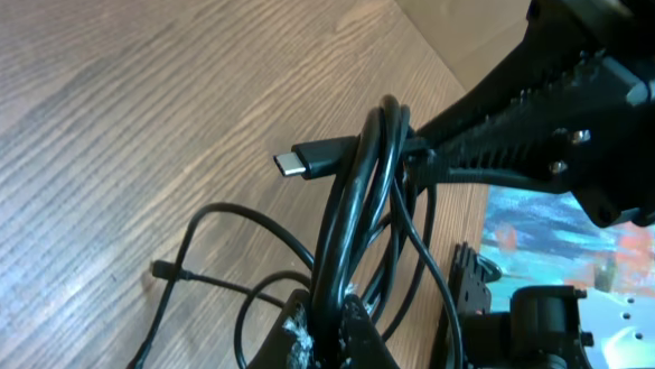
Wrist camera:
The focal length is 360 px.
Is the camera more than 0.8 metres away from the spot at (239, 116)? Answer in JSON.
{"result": false}
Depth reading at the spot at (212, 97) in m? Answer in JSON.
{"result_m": 0.388}
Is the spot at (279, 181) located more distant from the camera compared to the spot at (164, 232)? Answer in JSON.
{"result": true}
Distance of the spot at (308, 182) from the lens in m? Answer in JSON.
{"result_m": 0.431}
